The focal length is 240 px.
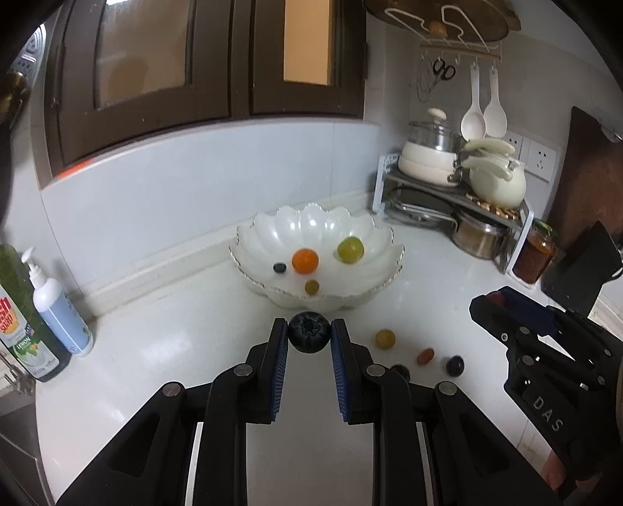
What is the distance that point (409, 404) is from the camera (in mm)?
56

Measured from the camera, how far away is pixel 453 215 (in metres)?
0.524

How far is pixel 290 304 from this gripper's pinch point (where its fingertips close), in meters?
0.190

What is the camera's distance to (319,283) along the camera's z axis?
0.395 m

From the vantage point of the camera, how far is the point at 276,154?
1.404 feet

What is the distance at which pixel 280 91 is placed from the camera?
16.43 inches

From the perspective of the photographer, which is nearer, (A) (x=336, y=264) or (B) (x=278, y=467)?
(B) (x=278, y=467)

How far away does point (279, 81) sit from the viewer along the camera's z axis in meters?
0.401

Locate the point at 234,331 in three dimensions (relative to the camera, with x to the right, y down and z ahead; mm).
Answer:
(-105, 95, 316)

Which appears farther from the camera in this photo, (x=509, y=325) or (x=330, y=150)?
(x=330, y=150)

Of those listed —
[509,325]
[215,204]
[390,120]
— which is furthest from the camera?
[390,120]

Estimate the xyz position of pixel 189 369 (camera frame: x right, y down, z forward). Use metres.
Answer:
(-0.153, 0.135, 0.259)

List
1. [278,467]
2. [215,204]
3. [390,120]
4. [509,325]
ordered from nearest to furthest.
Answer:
[509,325]
[278,467]
[215,204]
[390,120]

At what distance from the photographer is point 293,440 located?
199 mm

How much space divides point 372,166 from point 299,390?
600mm

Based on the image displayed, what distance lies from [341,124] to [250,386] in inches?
22.12

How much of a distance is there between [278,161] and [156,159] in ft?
0.770

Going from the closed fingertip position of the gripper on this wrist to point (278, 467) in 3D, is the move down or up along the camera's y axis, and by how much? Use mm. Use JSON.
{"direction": "down", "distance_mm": 167}

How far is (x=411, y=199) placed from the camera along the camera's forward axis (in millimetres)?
676

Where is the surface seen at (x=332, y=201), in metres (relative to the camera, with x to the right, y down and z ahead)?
(0.058, -0.156, 0.585)

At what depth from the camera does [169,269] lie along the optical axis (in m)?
0.381

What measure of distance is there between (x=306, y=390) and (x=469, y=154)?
1.944 feet

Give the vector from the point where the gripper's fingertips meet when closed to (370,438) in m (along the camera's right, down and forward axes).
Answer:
(0.065, 0.150, 0.068)

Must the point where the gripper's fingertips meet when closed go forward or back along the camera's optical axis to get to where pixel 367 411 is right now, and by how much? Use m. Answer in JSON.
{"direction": "back", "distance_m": 0.069}

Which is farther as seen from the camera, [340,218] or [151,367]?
[340,218]

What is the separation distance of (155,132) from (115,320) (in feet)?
1.099

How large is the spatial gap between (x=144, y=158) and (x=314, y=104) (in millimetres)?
403
